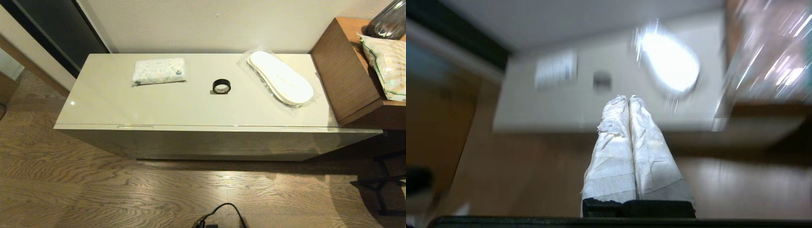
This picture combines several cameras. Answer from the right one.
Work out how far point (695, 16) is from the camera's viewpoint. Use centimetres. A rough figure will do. Maybe 66 cm.
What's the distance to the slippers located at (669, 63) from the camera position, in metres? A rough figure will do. Close to 0.64 m.
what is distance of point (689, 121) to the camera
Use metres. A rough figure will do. The depth is 0.57 m.
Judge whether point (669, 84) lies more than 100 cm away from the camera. no
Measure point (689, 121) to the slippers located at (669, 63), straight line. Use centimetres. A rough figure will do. The distance is about 19 cm.
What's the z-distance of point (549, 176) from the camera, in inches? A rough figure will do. I'd say 58 in.
